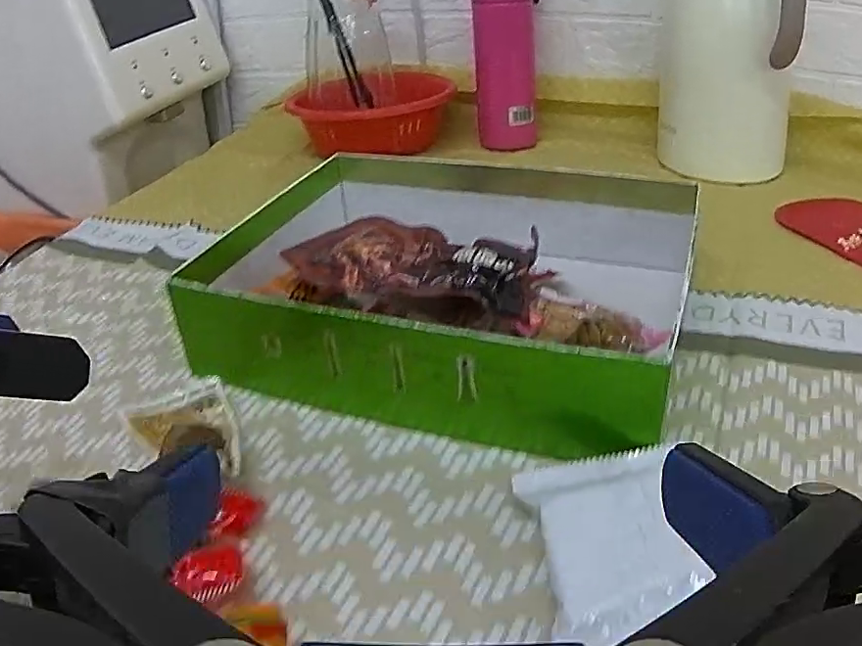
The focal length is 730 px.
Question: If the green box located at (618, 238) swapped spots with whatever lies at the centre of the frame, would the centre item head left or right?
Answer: right

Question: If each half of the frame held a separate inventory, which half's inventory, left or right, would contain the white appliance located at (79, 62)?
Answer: left

